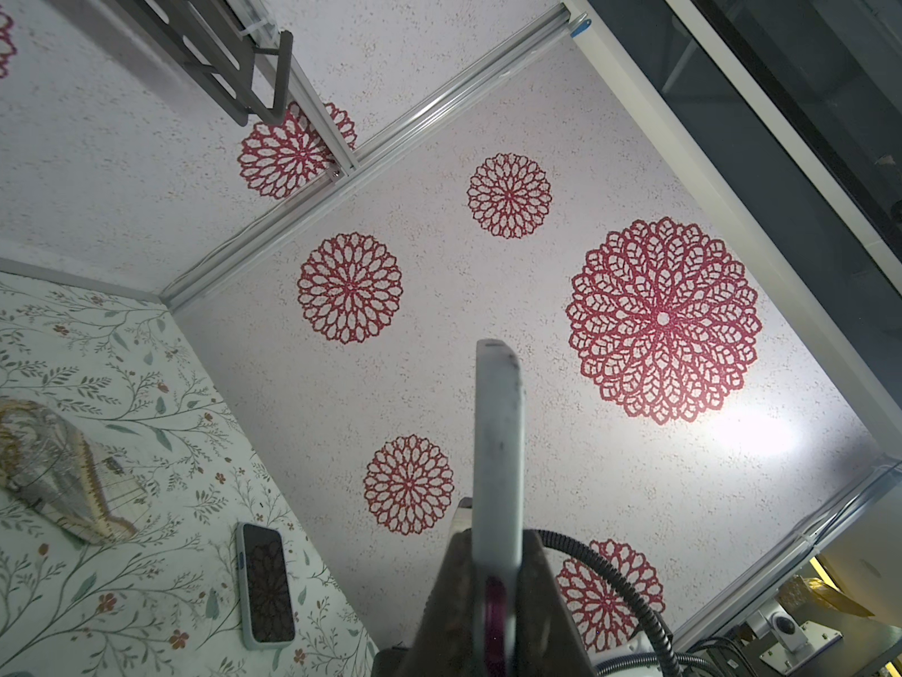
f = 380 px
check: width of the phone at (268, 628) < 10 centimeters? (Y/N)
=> Y
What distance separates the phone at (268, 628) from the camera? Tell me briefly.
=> Somewhere near 45.2 centimeters.
